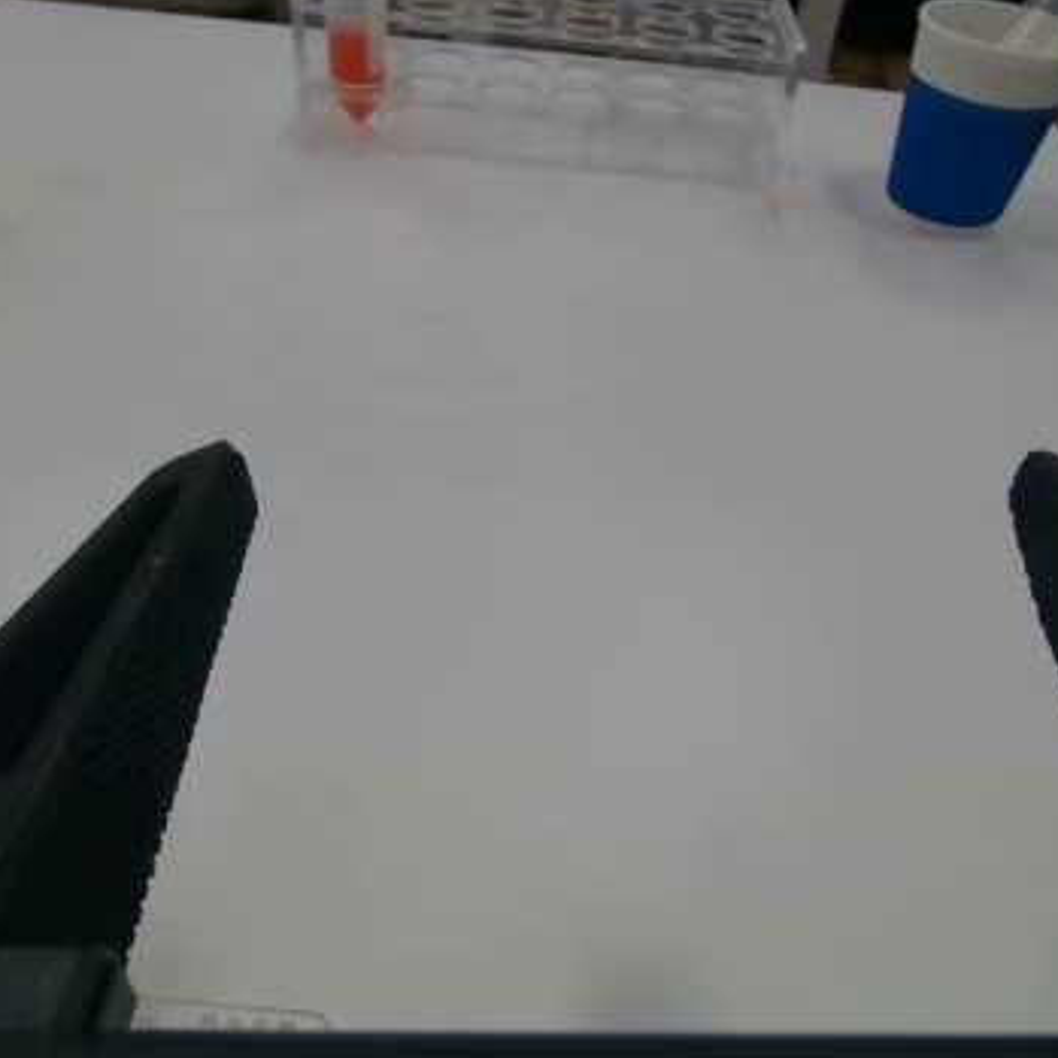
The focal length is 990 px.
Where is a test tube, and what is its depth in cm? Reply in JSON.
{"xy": [362, 43], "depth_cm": 46.2}
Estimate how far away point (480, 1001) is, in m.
0.21
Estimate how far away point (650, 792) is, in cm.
25.3
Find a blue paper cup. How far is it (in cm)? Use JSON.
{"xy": [986, 92], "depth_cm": 43.0}
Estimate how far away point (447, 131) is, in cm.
50.6
